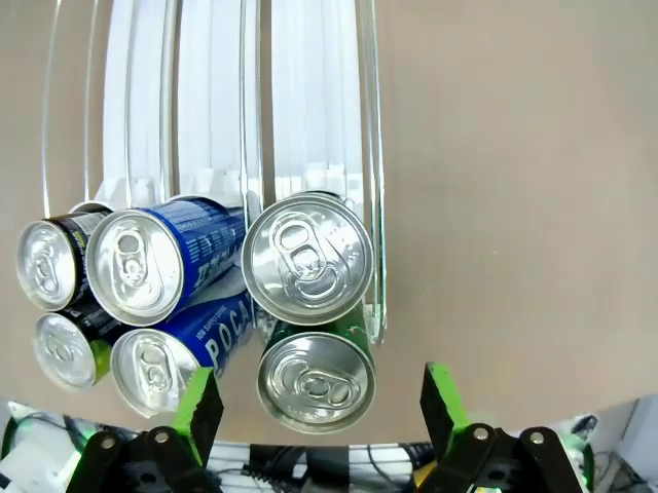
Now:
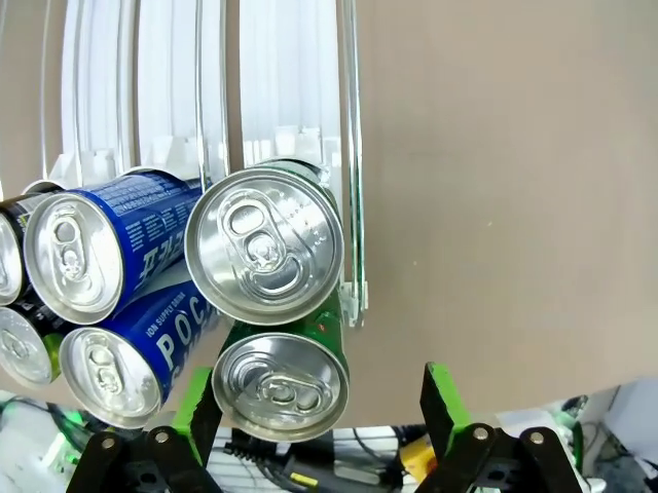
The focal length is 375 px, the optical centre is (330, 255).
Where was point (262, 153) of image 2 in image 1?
[292, 187]
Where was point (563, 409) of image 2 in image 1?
[573, 431]
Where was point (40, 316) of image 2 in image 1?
[88, 323]
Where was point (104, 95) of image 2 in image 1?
[145, 127]
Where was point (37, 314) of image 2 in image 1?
[85, 321]
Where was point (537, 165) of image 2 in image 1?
[539, 196]
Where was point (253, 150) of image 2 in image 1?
[283, 185]
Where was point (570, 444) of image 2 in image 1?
[580, 466]
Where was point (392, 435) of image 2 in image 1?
[406, 460]
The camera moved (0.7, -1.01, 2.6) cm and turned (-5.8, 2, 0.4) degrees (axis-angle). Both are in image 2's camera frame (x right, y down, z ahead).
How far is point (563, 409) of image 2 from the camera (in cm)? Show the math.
Match in image 1: (573, 431)
Lens distortion: too large to triangulate
Depth by eye: about 47.9 cm
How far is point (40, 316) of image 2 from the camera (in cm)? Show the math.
Match in image 1: (88, 323)
Lens distortion: too large to triangulate
Depth by eye: about 14.9 cm
